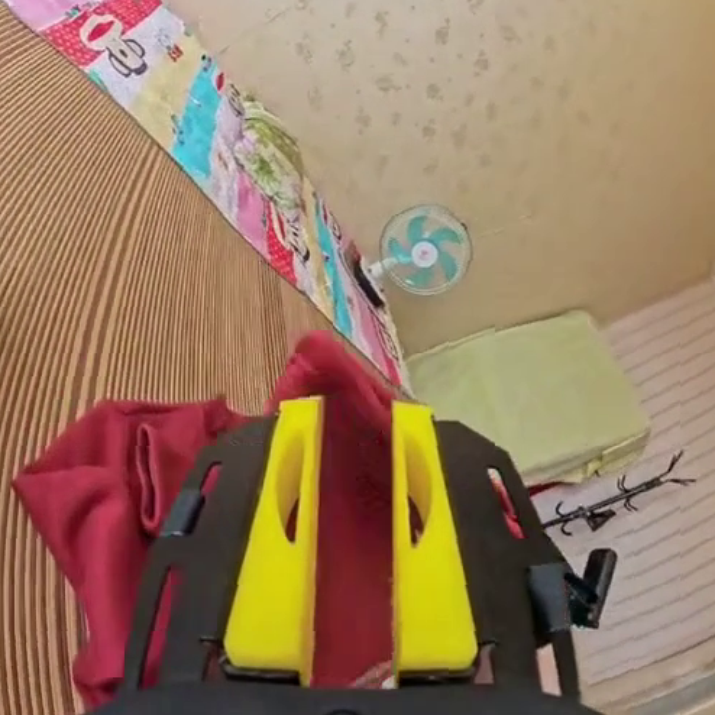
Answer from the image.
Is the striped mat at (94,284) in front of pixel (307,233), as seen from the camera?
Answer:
yes
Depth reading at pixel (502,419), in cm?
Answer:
270 centimetres
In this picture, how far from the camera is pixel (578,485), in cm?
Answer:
266 centimetres
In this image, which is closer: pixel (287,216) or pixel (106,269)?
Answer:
pixel (106,269)
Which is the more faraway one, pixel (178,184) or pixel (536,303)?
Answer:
pixel (536,303)
